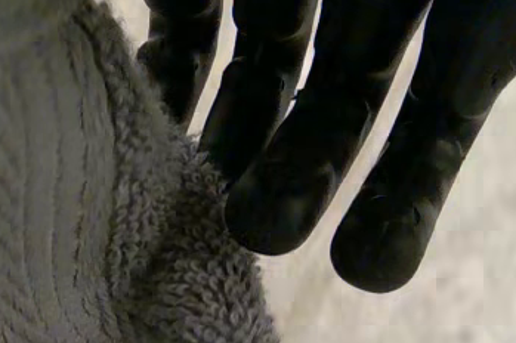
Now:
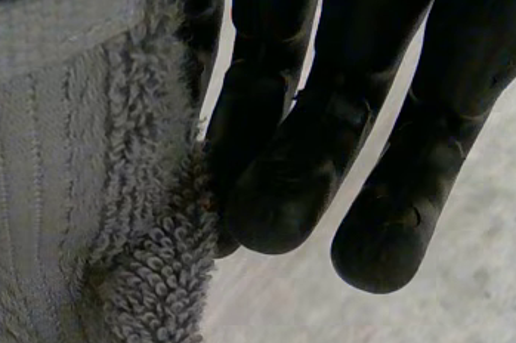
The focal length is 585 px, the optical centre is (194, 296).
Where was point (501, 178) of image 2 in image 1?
out of view
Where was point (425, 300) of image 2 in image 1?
out of view
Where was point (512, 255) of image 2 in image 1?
out of view
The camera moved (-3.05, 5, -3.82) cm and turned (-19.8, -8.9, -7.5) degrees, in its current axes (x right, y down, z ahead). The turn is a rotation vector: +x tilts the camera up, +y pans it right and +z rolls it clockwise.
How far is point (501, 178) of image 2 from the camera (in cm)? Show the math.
Same point in image 1: out of view, so can't triangulate
Estimated depth ~ 58.9 cm
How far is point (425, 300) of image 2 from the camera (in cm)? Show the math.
Same point in image 1: out of view, so can't triangulate
Estimated depth ~ 62.2 cm
